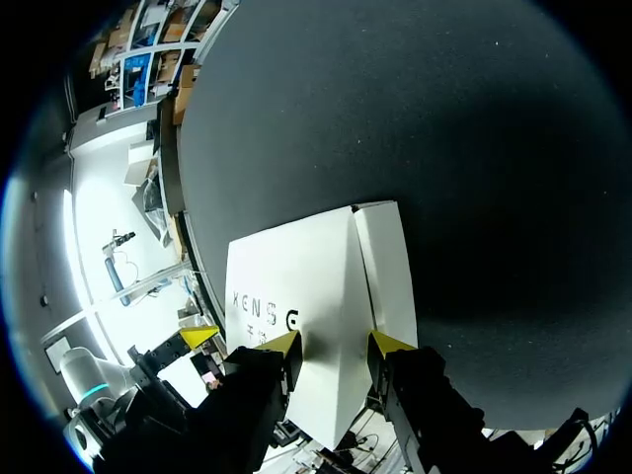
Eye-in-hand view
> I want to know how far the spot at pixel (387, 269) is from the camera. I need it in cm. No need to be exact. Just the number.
11
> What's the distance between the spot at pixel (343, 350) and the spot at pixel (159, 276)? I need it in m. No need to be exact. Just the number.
1.60
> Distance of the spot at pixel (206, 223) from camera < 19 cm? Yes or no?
no
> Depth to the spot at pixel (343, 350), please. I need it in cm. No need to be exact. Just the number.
10
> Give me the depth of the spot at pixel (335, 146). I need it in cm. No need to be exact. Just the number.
14
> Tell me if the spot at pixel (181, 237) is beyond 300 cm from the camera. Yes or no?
no
